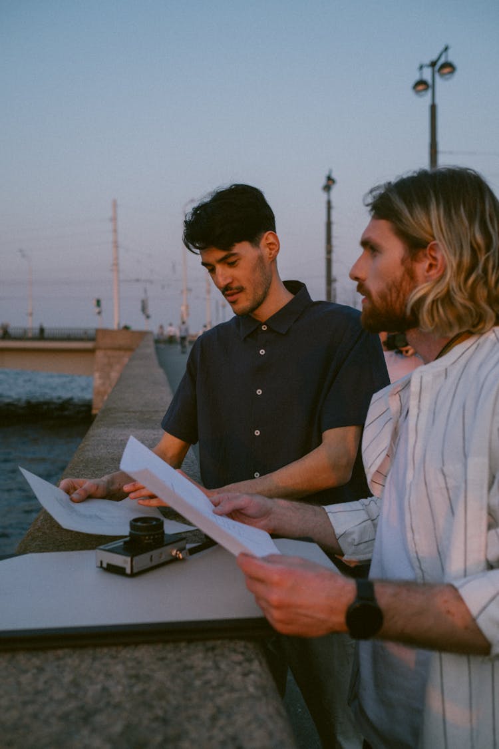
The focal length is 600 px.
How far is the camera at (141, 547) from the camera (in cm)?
140.5
